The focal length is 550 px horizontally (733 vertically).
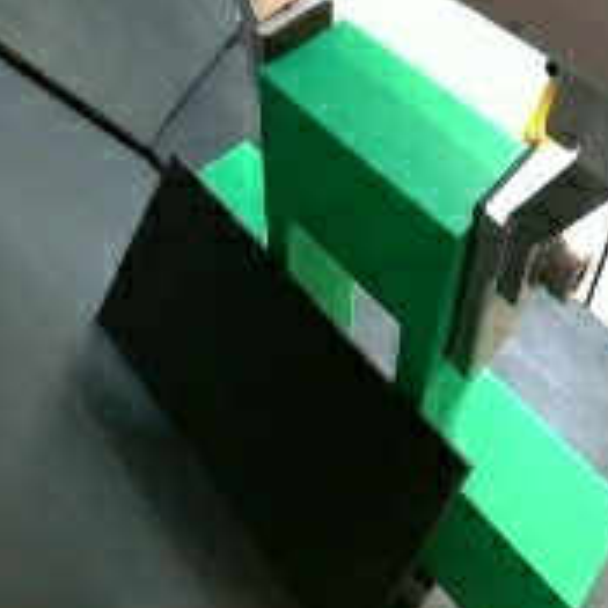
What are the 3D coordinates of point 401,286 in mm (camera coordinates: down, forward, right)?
(-3, 123, 22)

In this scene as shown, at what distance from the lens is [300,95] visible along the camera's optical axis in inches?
5.12

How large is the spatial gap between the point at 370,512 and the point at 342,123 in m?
0.070

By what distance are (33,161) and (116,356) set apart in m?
0.137

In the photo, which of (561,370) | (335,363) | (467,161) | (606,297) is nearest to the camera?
(467,161)

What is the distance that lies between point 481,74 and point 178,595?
576mm

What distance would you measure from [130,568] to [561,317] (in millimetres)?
411

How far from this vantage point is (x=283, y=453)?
146 mm

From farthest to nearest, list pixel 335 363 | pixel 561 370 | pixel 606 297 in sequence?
pixel 606 297 → pixel 561 370 → pixel 335 363

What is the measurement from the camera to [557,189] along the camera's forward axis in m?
0.096

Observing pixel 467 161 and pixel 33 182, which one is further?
pixel 33 182

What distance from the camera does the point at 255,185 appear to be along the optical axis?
7.98 inches

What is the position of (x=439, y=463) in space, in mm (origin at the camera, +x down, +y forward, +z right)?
(29, 126, 32)

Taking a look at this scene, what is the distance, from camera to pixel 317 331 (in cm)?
14.7

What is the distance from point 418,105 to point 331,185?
0.025 meters

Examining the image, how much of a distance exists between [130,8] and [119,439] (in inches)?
17.47

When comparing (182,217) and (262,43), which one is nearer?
(262,43)

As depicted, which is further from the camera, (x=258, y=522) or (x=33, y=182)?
(x=33, y=182)

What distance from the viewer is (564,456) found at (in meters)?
0.141

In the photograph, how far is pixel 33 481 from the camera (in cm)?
10.9

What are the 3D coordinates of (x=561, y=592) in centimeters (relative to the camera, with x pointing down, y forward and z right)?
(5.2, 12.2, 6.1)

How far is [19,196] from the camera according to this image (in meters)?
0.225

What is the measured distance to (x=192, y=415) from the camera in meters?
0.163
